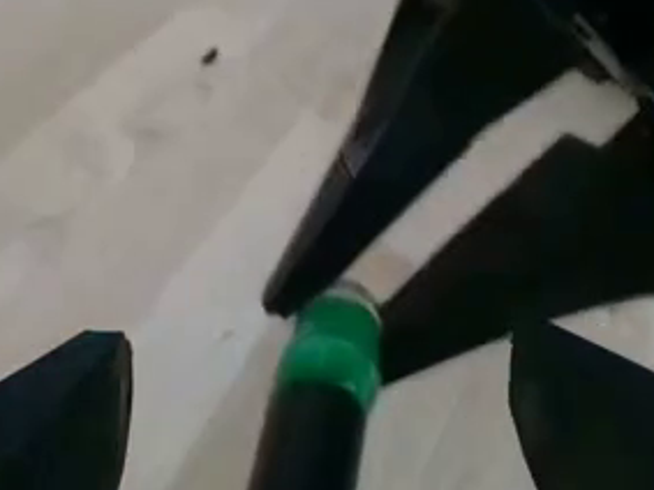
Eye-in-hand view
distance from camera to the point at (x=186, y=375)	30 cm
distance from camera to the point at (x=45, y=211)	31 cm
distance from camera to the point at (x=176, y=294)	32 cm
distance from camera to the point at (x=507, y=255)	14 cm
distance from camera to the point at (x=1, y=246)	30 cm
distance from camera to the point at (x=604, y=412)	9 cm
